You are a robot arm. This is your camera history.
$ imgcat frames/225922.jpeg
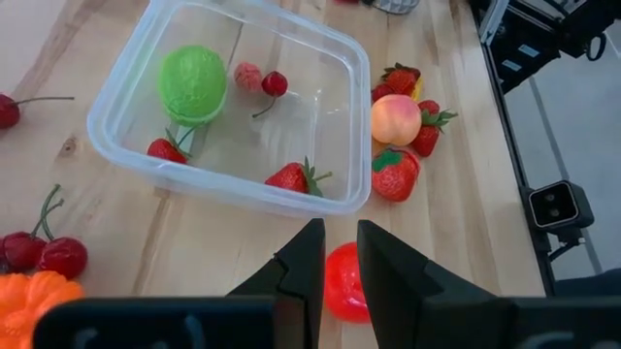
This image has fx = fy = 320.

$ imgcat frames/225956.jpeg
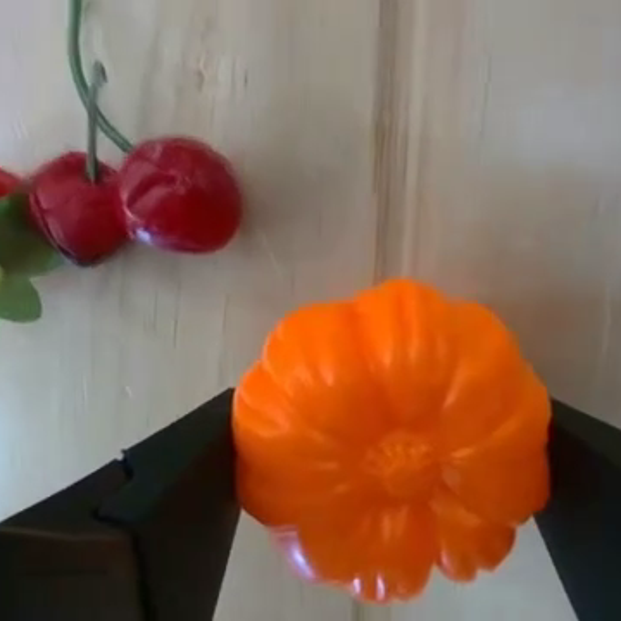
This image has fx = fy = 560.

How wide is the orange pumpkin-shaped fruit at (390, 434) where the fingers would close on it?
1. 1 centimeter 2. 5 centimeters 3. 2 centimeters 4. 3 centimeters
2. 5 centimeters
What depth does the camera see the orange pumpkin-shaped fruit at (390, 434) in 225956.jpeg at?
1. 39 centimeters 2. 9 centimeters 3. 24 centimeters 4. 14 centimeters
2. 9 centimeters
